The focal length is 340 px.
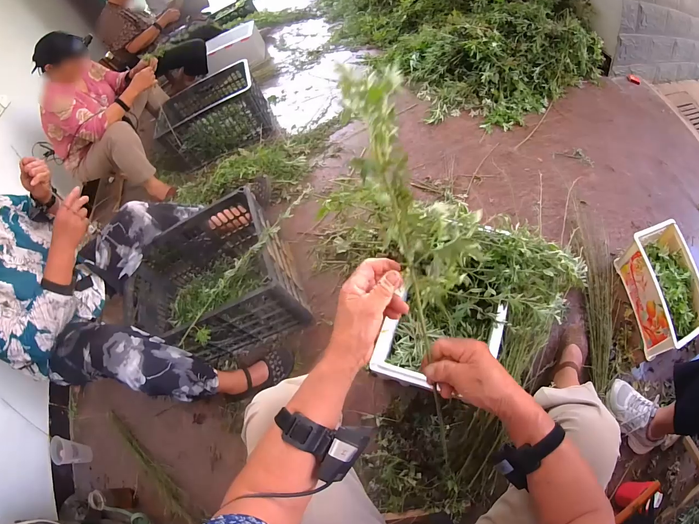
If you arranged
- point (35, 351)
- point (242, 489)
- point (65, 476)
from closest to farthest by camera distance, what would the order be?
point (242, 489)
point (35, 351)
point (65, 476)

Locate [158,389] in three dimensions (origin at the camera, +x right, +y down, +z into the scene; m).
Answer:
(-0.412, 0.284, 0.618)

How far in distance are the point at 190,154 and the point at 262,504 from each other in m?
1.438

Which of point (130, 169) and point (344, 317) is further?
point (130, 169)

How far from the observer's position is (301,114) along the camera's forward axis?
1.418 m

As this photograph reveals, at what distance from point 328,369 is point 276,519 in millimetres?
186

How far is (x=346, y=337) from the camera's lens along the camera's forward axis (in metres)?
0.363

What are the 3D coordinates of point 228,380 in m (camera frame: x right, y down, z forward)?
(-0.304, 0.306, 0.787)

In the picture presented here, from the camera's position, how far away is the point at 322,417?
13.69 inches

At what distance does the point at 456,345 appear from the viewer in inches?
14.97

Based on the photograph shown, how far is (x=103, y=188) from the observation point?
1.617 m

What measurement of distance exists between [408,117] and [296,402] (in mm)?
1205

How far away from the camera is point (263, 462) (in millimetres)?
320

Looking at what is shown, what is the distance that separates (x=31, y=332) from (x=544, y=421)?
2.834 ft

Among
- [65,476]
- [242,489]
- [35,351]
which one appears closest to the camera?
[242,489]

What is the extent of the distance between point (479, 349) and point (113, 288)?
95.7cm

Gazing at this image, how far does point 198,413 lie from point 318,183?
2.909ft

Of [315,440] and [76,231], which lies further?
[76,231]

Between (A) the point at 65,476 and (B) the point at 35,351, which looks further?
(A) the point at 65,476

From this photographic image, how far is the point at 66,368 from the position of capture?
0.540 m

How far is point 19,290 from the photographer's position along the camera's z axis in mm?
460

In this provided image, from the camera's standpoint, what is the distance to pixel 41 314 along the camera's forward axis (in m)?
0.456

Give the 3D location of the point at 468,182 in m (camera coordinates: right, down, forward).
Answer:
(0.407, -0.264, 1.068)
